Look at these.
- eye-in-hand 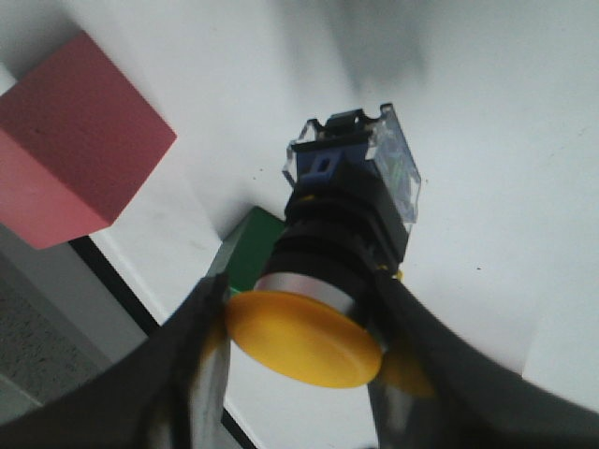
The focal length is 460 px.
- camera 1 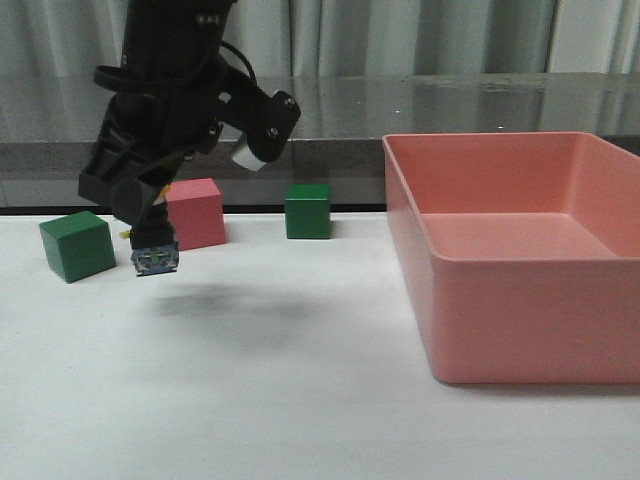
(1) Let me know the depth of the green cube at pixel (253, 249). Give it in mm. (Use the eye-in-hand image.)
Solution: Approx. 230 mm
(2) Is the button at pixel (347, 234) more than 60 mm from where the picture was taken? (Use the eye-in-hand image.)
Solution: Yes
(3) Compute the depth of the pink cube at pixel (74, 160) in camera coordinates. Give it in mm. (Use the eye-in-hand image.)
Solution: Approx. 180 mm
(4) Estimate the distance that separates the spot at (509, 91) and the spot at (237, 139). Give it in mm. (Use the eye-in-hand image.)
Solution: Approx. 116 mm
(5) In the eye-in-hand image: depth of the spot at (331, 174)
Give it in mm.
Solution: Approx. 122 mm
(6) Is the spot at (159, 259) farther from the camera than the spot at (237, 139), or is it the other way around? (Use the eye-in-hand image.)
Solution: The spot at (159, 259)
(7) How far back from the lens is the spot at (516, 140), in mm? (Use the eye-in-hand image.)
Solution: Approx. 175 mm
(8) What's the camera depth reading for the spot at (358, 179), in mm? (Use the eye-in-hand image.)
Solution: Approx. 124 mm
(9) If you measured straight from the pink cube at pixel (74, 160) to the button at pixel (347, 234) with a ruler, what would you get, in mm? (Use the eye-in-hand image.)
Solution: Approx. 122 mm
